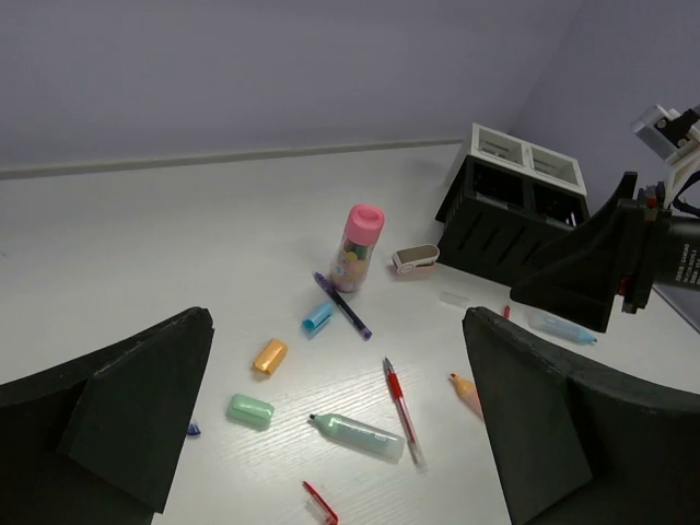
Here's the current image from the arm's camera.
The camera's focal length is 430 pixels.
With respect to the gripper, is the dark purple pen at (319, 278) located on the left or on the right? left
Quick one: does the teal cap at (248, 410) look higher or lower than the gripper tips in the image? lower
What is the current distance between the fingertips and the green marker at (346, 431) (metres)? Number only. 0.32
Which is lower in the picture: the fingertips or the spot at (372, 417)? the spot at (372, 417)
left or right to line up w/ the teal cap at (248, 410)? left
